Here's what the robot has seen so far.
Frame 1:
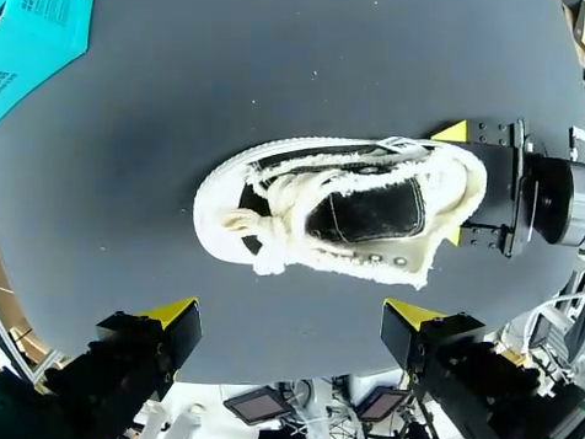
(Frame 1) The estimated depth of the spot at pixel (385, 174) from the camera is 0.148m.
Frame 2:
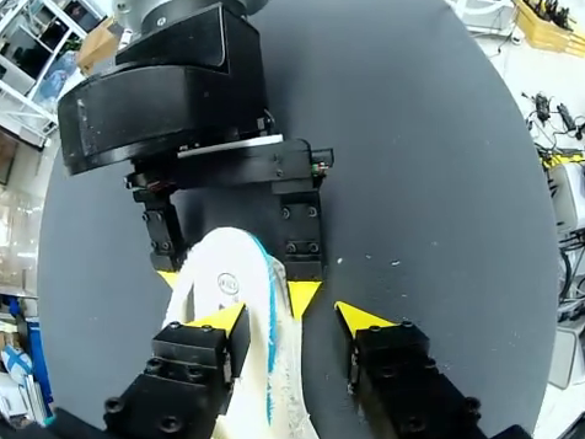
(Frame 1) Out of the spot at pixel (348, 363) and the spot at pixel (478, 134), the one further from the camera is the spot at pixel (348, 363).
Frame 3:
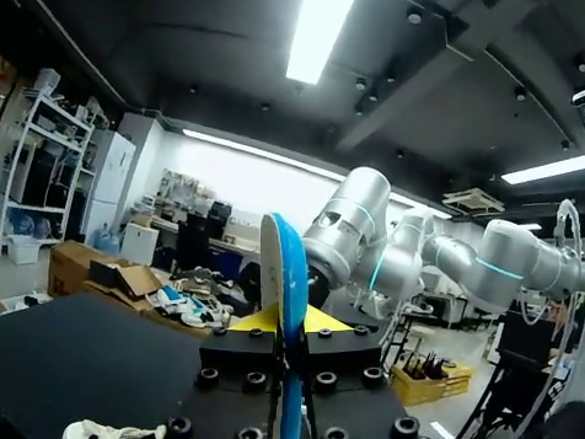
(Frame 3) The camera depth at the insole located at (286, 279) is 0.101m.
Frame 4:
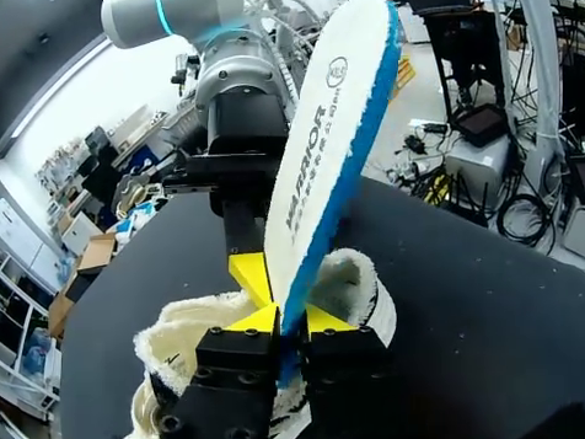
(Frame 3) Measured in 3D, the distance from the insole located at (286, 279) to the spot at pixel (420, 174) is 5.640m.
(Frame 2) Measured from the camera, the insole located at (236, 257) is 0.139m away.
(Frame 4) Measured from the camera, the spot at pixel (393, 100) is 2.018m away.
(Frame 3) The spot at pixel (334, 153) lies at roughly 4.722m from the camera.
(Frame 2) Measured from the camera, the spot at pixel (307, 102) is 0.211m away.
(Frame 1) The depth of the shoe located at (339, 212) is 0.166m.
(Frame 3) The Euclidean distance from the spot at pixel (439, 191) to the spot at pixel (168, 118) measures 5.763m.
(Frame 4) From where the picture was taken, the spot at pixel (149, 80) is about 3.459m away.
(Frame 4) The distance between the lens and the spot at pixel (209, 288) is 0.289m.
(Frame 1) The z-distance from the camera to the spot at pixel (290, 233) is 0.159m.
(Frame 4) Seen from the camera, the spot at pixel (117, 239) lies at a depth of 1.209m.
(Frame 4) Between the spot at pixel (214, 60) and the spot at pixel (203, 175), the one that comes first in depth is the spot at pixel (203, 175).
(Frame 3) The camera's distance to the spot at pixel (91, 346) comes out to 0.389m.
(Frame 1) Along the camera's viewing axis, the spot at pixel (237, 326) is 0.279m out.
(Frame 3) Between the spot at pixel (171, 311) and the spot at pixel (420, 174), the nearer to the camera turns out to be the spot at pixel (171, 311).
